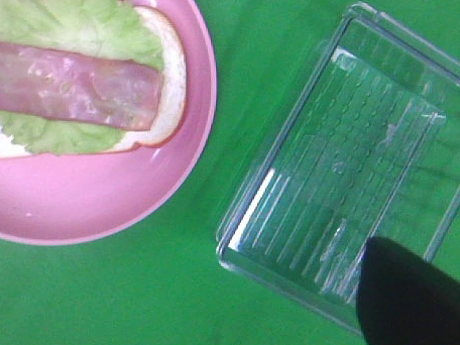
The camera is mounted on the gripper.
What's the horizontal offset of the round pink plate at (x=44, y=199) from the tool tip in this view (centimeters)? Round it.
8 cm left
